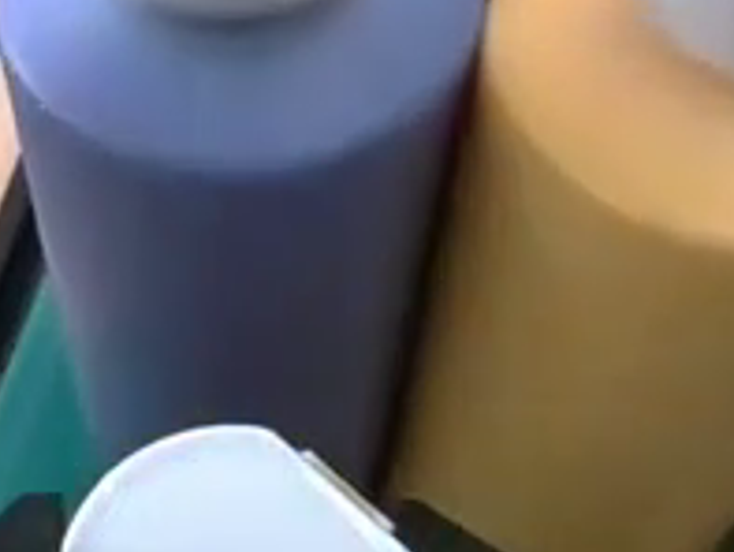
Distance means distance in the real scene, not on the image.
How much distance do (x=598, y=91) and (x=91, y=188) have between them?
48mm

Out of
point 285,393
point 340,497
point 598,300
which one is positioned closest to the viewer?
point 340,497

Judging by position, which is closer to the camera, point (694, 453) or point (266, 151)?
point (266, 151)

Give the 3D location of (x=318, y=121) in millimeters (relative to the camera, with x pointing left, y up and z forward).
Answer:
(5, 14, 114)

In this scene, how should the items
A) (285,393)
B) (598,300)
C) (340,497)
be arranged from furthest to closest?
1. (285,393)
2. (598,300)
3. (340,497)

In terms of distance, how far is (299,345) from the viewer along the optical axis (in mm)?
138

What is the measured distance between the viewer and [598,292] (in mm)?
121

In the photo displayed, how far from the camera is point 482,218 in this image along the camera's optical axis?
5.00 inches

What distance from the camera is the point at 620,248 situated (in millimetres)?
115

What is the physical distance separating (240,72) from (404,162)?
0.018 meters

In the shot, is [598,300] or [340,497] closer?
[340,497]

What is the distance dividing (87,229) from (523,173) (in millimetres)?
44

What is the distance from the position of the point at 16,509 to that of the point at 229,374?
0.151 feet

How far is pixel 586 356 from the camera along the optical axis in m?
0.129

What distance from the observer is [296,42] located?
11.4 cm

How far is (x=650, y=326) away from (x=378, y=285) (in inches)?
1.13

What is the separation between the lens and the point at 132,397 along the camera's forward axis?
15.1cm

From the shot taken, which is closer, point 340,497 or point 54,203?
point 340,497

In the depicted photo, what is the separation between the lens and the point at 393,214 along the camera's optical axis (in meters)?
0.126

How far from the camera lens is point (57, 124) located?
11.4cm

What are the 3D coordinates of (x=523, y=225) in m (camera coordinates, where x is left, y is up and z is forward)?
(-0.014, 0.005, 0.121)

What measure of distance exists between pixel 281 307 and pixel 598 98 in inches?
1.51

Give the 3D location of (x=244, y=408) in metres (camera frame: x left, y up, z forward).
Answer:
(0.015, -0.016, 0.149)
